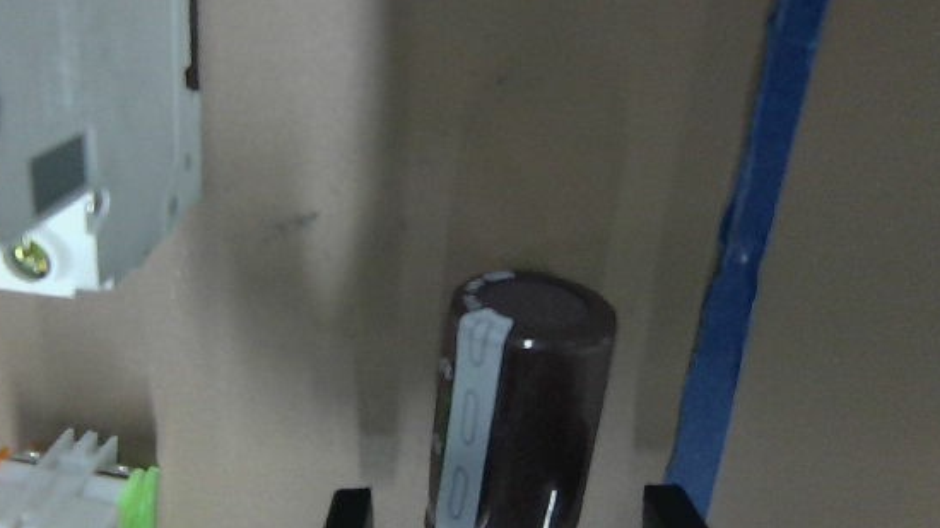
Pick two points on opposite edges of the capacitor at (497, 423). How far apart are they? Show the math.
Real span ≈ 2.9 cm
Opposite edges: (435, 412), (593, 441)
Span in pixels = √((593 − 435)² + (441 − 412)²) = 161 px
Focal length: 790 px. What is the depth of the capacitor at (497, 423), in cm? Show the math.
Depth = focal length × real span ÷ span in pixels = 790 × 2.9 ÷ 161 = 14.2 cm
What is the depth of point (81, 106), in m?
0.102
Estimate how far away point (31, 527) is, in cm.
14.8
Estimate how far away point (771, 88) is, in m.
0.139
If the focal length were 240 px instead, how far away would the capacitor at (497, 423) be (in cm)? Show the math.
Depth = focal length × real span ÷ span in pixels = 240 × 2.9 ÷ 161 = 4.3 cm
